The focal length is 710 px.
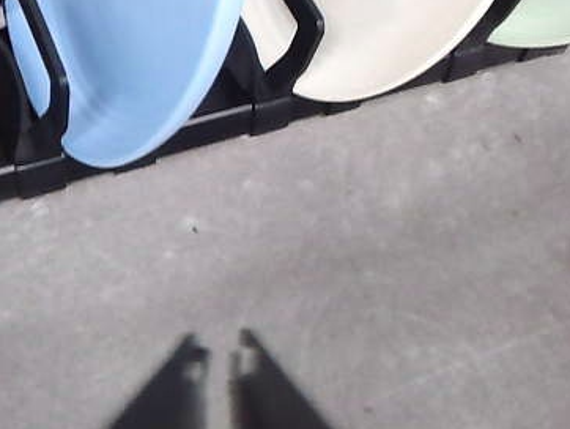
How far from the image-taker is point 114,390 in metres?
0.325

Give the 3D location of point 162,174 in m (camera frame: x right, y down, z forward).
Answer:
(-0.067, -0.022, 0.387)

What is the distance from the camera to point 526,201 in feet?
1.435

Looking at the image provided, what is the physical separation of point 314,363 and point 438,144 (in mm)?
166

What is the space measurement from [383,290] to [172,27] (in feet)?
0.571

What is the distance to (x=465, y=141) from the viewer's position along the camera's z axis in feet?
1.477

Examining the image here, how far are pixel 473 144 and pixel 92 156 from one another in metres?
0.238

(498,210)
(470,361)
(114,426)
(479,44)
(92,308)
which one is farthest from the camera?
(479,44)

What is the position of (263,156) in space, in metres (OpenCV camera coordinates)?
(-0.012, -0.033, 0.408)

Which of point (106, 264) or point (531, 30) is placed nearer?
point (106, 264)

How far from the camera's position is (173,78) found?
306mm

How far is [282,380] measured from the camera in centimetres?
10.6

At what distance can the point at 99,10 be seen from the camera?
362 millimetres

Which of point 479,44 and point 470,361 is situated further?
point 479,44

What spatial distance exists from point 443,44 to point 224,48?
128 mm

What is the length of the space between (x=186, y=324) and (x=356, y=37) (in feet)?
0.597

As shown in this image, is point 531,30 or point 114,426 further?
point 531,30

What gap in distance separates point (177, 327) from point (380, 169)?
0.508 feet

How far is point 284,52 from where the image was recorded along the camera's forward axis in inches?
16.00

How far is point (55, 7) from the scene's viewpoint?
0.378 m

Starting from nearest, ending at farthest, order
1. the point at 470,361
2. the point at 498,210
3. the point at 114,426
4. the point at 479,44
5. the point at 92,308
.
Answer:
the point at 114,426
the point at 92,308
the point at 470,361
the point at 498,210
the point at 479,44

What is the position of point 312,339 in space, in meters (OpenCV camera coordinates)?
(0.013, 0.062, 0.360)

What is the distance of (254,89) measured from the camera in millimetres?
397
